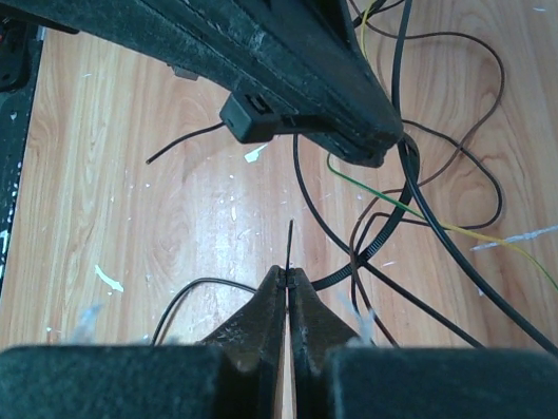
From the viewpoint of this photo, the surface at (x=418, y=31) is 26.1 centimetres away.
Between the surface at (x=477, y=34) and the surface at (x=309, y=312), the one lying at greater depth is the surface at (x=477, y=34).
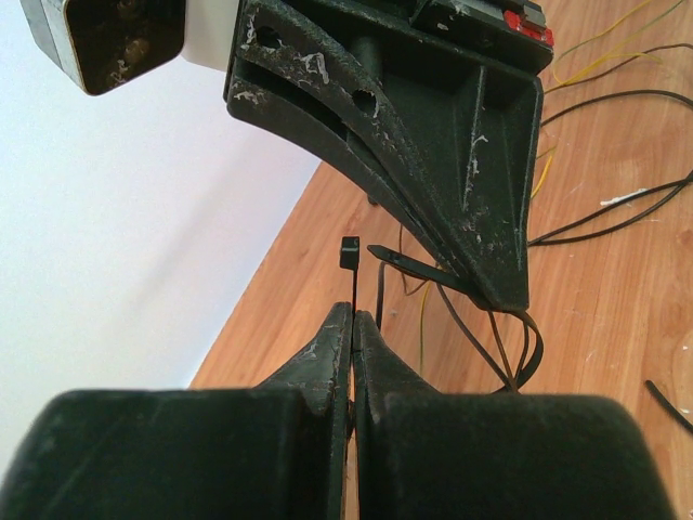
From the viewpoint of this photo, the surface at (x=650, y=408) is 18.6 centimetres away.
Between the surface at (x=436, y=30) and the surface at (x=34, y=203), the one lying at greater depth is the surface at (x=34, y=203).
